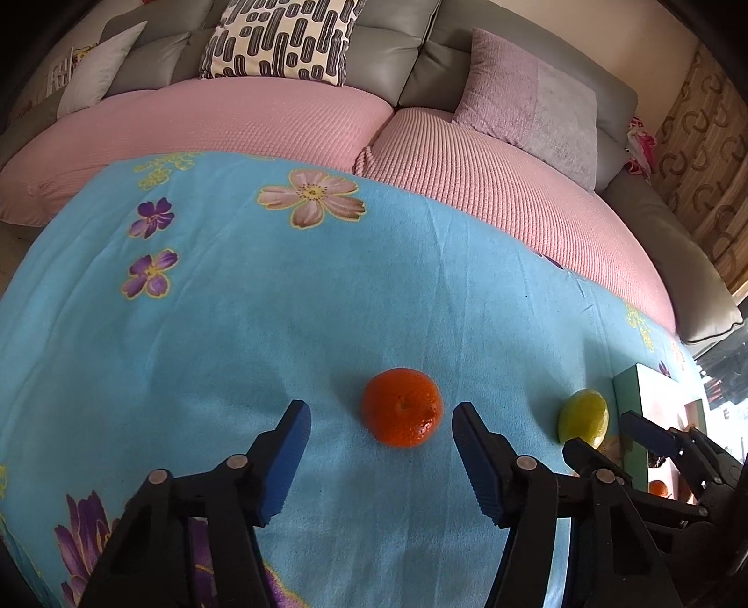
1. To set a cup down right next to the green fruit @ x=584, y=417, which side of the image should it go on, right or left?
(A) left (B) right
B
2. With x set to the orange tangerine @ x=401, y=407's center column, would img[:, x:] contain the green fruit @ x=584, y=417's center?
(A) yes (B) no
A
